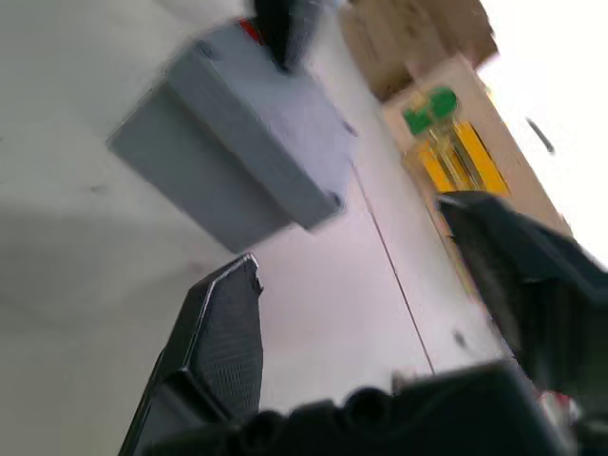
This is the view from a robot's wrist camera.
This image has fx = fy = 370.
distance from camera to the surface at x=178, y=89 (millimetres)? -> About 105 mm from the camera.
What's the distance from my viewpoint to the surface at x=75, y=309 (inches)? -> The depth is 3.6 in.
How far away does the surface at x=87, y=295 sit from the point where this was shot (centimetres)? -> Approximately 9.5 cm.
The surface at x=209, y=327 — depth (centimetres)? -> It's about 7.3 cm away.
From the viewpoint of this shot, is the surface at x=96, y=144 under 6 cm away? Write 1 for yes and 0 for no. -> 0
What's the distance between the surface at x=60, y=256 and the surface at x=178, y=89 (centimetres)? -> I'd say 5.4 cm.
